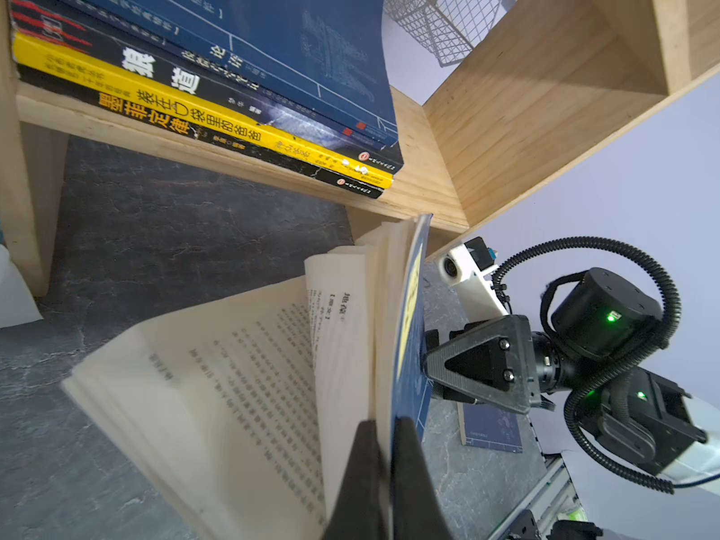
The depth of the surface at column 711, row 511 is 52 cm.
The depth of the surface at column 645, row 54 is 23 cm.
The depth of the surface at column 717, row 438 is 23 cm.
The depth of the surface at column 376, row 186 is 26 cm.
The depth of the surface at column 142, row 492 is 27 cm.
